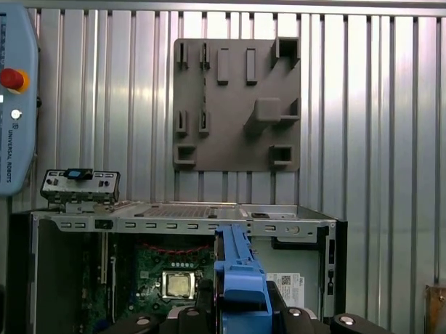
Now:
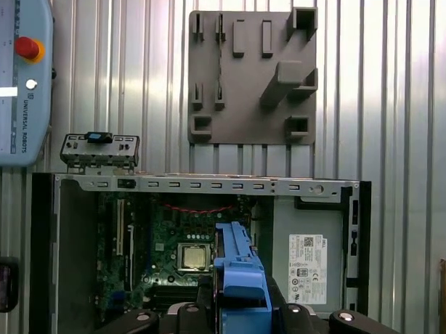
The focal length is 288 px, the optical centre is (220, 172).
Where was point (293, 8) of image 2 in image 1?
[276, 37]
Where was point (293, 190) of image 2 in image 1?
[270, 231]
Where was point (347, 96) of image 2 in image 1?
[332, 122]
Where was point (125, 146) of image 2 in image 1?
[105, 182]
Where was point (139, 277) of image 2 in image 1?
[123, 306]
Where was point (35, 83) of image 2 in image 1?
[19, 113]
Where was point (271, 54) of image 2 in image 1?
[255, 82]
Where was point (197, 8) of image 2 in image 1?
[181, 35]
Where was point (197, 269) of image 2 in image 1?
[182, 296]
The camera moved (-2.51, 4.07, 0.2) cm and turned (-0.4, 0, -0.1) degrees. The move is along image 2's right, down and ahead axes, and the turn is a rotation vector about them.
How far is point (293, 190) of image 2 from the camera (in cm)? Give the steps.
Match in image 1: (270, 231)
Lens distortion: small
With the camera's turn undone = (270, 231) rotated by (0.4, 0, 0.1) degrees = (270, 229)
Disparity in y = 229 - 190 = 39 px
Pixels from centre = 229 - 172 = 57 px
Depth = (focal length * move down - pixels from centre * move ahead) / disparity = (288 * 4.07 - 57 * 0.2) / 39 = (1172.16 - 11.4) / 39 = 1160.76 / 39 = 29.8 cm
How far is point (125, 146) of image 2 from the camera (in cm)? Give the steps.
Match in image 1: (105, 182)
Lens distortion: small
With the camera's turn undone = (105, 182) rotated by (0.4, 0, 0.1) degrees = (105, 180)
Disparity in y = 180 - 146 = 34 px
Pixels from centre = 180 - 172 = 8 px
Depth = (focal length * move down - pixels from centre * move ahead) / disparity = (288 * 4.07 - 8 * 0.2) / 34 = (1172.16 - 1.6) / 34 = 1170.56 / 34 = 34.4 cm
